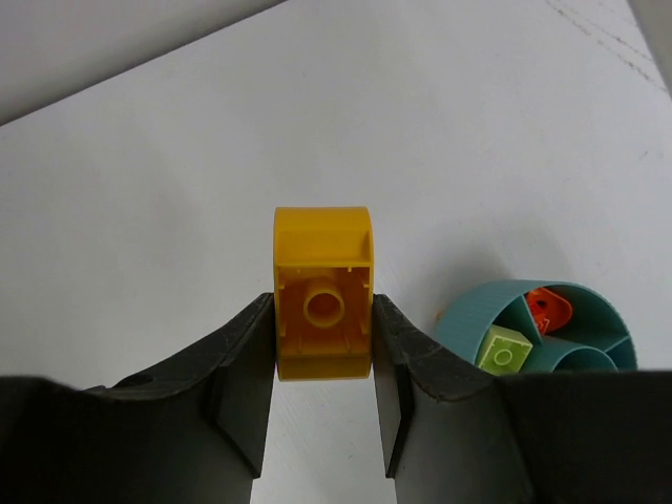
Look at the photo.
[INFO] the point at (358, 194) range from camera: 368 millimeters
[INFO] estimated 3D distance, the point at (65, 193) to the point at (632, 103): 556 millimeters
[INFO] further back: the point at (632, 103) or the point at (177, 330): The point at (632, 103)
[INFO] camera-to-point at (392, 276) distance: 375 millimeters
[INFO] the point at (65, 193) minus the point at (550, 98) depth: -100 millimeters
